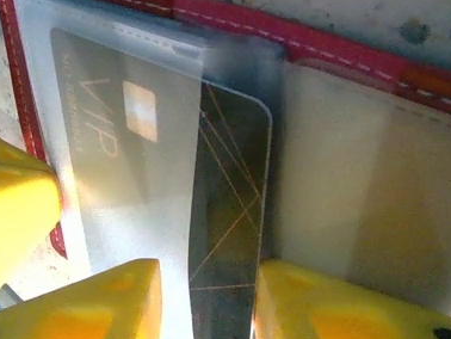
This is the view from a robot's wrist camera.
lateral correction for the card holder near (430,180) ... right
